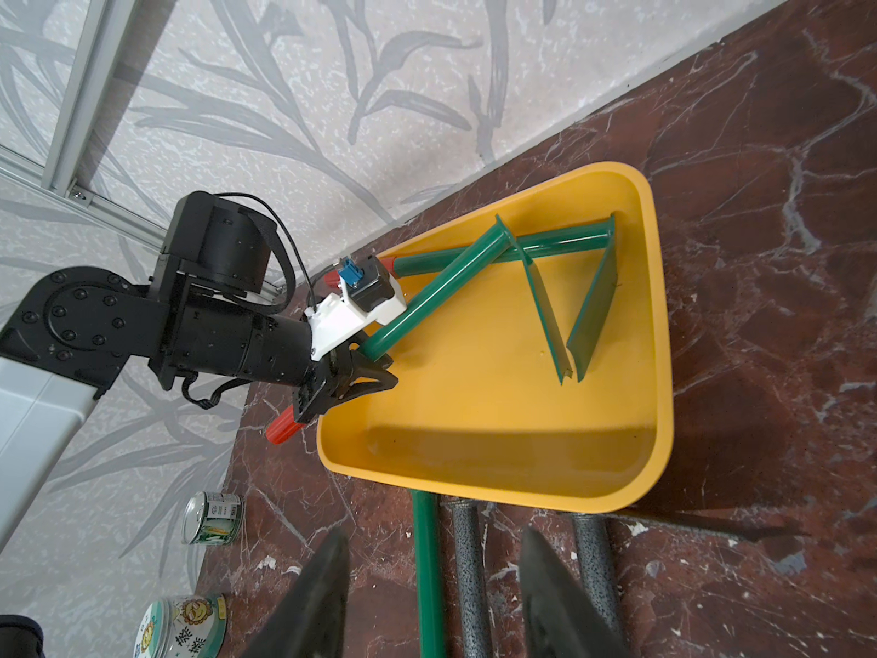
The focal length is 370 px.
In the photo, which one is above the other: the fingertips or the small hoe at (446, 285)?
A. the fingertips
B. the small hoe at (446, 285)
B

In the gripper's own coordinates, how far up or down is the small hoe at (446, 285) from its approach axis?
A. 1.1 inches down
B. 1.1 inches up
A

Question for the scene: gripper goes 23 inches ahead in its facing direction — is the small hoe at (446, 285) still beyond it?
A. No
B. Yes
A

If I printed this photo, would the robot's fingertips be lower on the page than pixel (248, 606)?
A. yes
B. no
B

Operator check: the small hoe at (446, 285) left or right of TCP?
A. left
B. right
B

